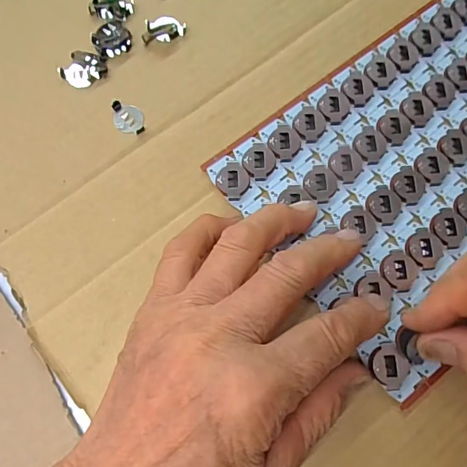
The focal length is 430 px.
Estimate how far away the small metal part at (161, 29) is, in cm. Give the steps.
Edge pixels: (141, 35), (186, 29)
Actual size ≈ 2.7 cm
Apparent size = √((186 - 141)² + (35 - 29)²) = 45 px
Depth = focal length × actual size / apparent size = 430 × 2.7 / 45 = 25.8 cm
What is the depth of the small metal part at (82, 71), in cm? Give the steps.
Edge pixels: (56, 69), (108, 69)
Actual size ≈ 2.9 cm
Apparent size = 108 - 56 = 52 px
Depth = focal length × actual size / apparent size = 430 × 2.9 / 52 = 24.0 cm
